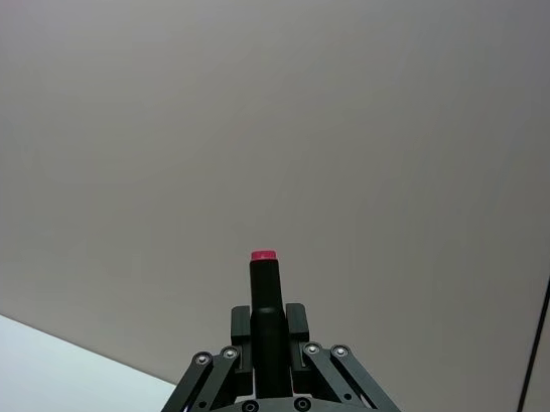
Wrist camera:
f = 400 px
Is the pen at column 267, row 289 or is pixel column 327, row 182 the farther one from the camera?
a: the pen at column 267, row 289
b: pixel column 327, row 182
b
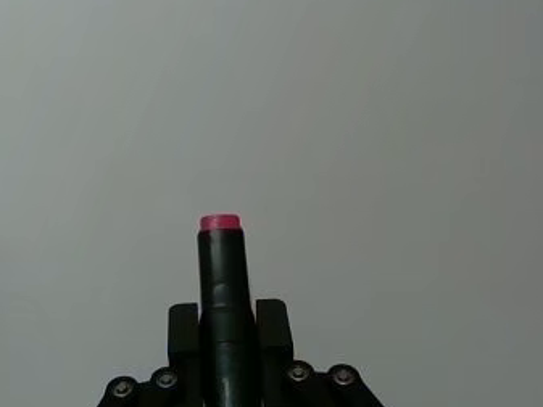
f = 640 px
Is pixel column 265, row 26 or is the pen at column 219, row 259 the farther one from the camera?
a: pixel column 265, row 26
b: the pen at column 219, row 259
a
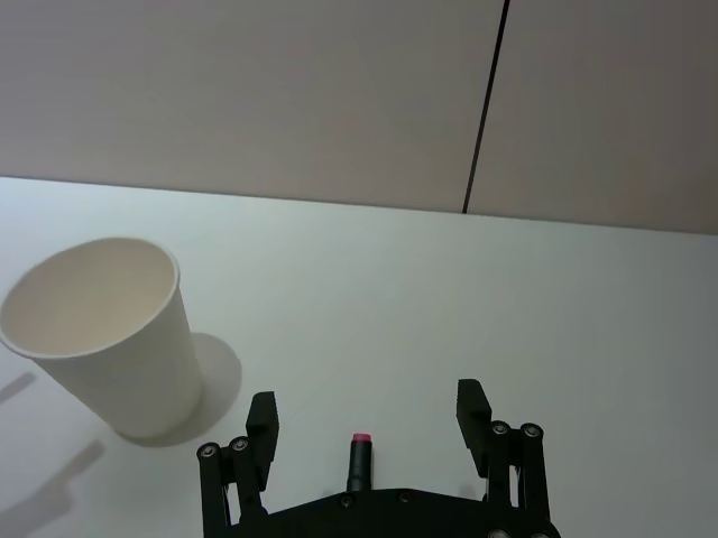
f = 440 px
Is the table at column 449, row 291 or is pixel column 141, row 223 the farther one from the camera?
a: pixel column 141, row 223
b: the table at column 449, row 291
a
